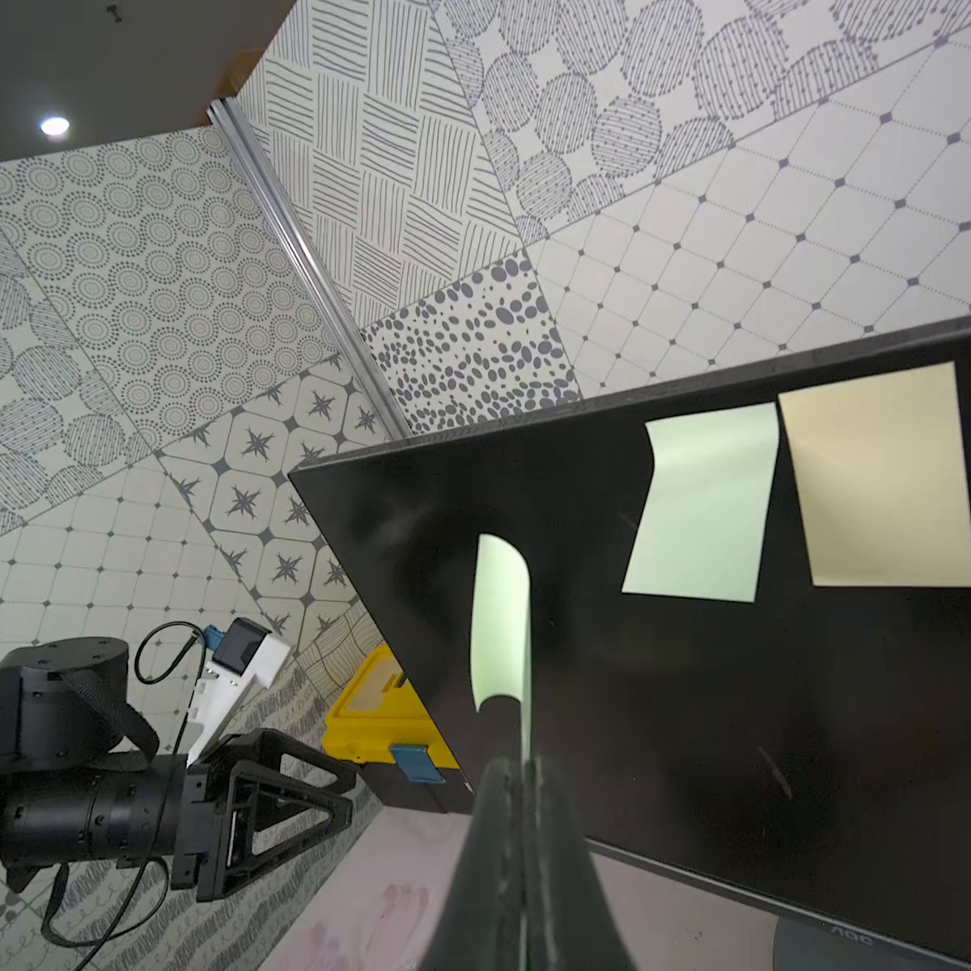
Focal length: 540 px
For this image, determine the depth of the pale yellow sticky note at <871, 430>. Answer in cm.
19.4 cm from the camera.

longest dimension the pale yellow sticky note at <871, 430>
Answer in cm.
I make the pale yellow sticky note at <871, 430> about 7.6 cm.

